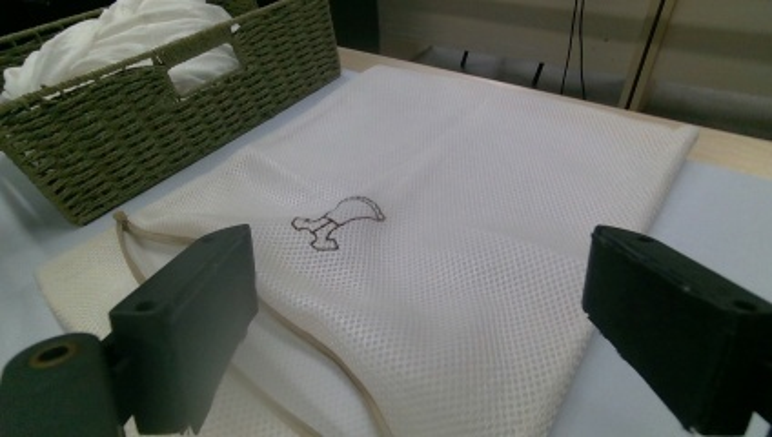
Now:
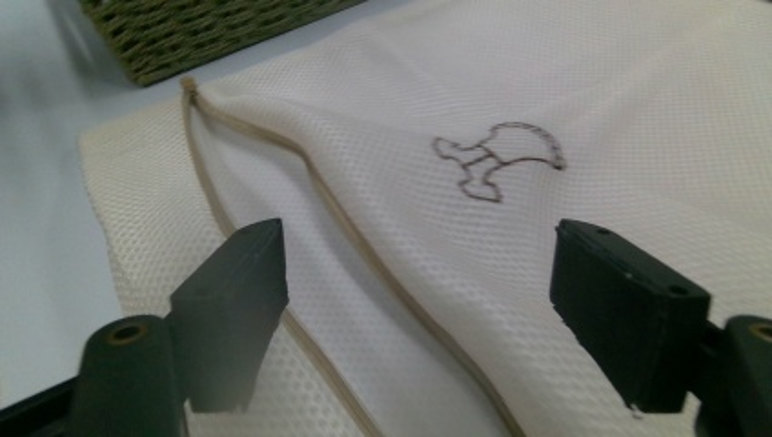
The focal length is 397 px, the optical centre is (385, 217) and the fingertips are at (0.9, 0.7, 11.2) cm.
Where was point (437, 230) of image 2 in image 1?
[297, 274]
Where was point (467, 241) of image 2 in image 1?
[318, 277]
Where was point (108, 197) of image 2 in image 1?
[68, 306]
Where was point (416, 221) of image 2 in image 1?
[282, 271]
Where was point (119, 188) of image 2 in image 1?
[76, 300]
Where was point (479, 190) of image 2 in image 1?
[323, 244]
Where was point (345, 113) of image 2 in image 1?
[238, 214]
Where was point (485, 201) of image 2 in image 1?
[328, 250]
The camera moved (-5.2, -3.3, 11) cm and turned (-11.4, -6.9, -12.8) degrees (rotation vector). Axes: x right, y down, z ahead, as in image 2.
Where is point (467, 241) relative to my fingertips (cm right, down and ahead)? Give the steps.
Same point in image 1: (318, 277)
Lens distortion: small
Without the rotation = (318, 277) rotated by (11.4, 6.9, 12.8) degrees = (364, 187)
Shift in x = 364 - 467 = -103 px
Pixels from centre = 364 - 385 = -21 px
Depth = (focal length * move right - pixels from centre * move ahead) / shift = (397 * (-5.2) - (-21) * 11) / (-103) = (-2064.4 - (-231)) / (-103) = -1833.4 / (-103) = 17.8 cm
Right of the camera = (x - centre x) * depth / focal length = (467 - 385) * 17.8 / 397 = 3.7 cm
Down from the camera = (y - centre y) * depth / focal length = (241 - 217) * 17.8 / 397 = 1.1 cm
From the fingertips = (right, down, depth) - fingertips = (3.7, 1.1, 17.8) - (0.9, 0.7, 11.2) = (2.8, 0.4, 6.6) cm
Between the fingers? no
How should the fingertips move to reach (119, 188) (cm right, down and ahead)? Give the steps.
Same point in image 1: (76, 300)
Lens distortion: small
Without the rotation = (76, 300) rotated by (11.4, 6.9, 12.8) degrees = (146, 158)
Shift in y = 158 - 188 = -30 px
Pixels from centre = 158 - 217 = -59 px
Depth = (focal length * move down - pixels from centre * move ahead) / shift = (397 * (-3.3) - (-59) * 11) / (-30) = (-1310.1 - (-649)) / (-30) = -661.1 / (-30) = 22.0 cm
Right of the camera ~ -14.9 cm
Down from the camera ~ -1.6 cm
From the fingertips = (right, down, depth) - fingertips = (-14.9, -1.6, 22.0) - (0.9, 0.7, 11.2) = (-15.8, -2.3, 10.8) cm
Between the fingers? no
